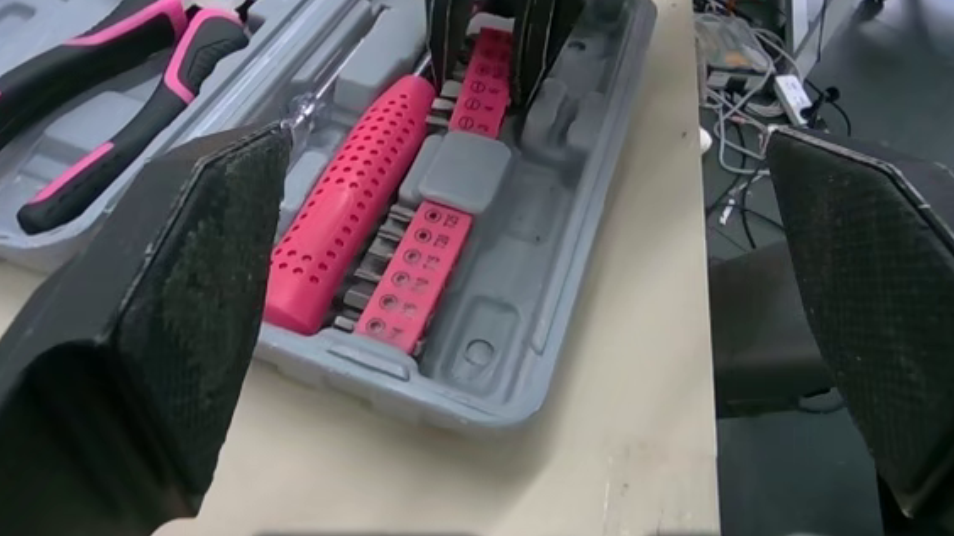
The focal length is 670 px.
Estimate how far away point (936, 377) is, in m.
0.063
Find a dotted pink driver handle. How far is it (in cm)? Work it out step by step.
Pixel: (350, 203)
Endpoints: (317, 181), (382, 218)
Apparent size = sqrt((382 - 317)^2 + (218 - 181)^2) = 75 px
True size ≈ 2.1 cm
Depth = focal length * true size / apparent size = 670 * 2.1 / 75 = 18.8 cm
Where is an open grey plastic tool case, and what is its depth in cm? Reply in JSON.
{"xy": [498, 352], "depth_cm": 18.0}
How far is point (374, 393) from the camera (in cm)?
15.7
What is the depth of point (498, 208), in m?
0.211
